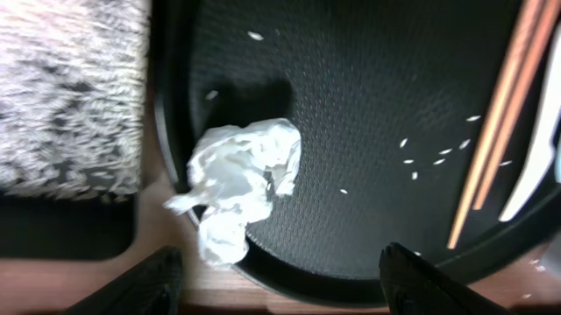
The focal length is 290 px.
**To place the shallow black tray near (x=374, y=70) at the white tissue, would a person move it down or up in the picture?**
Down

**Seen from the wrist camera, is moving the white tissue toward the shallow black tray near (x=374, y=70) a move to the right or to the left?**
Right

